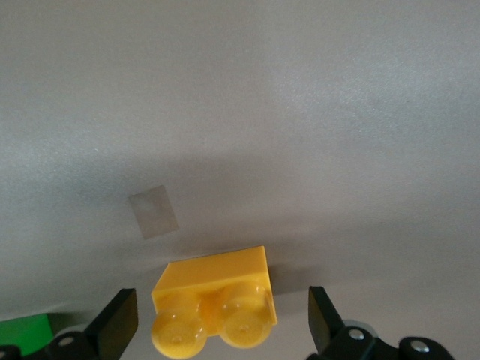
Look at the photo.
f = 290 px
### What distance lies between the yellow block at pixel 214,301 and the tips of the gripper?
roughly 0.011 metres

